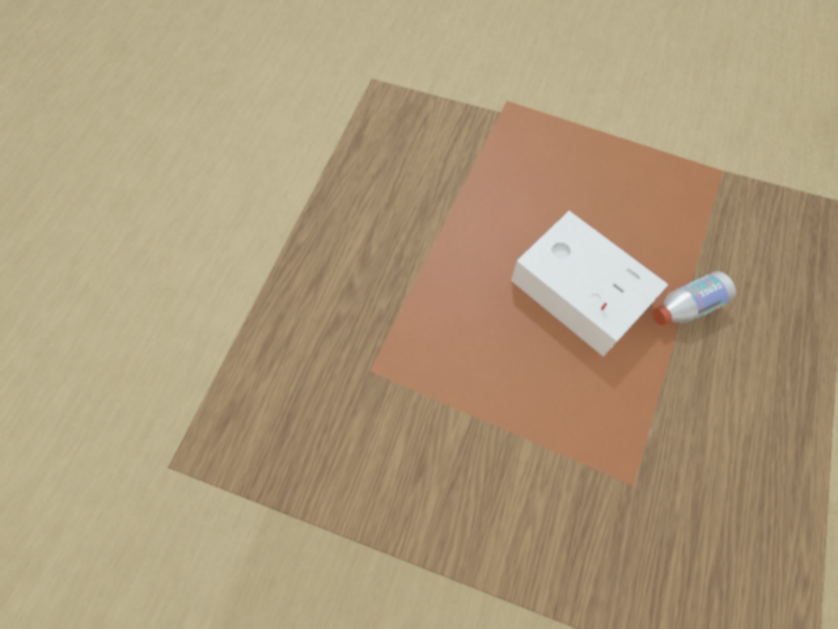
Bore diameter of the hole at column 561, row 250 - 0.031 metres
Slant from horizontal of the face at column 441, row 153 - 0 degrees
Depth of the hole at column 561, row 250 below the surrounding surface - 0.013 metres
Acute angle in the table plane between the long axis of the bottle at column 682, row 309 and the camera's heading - 66 degrees
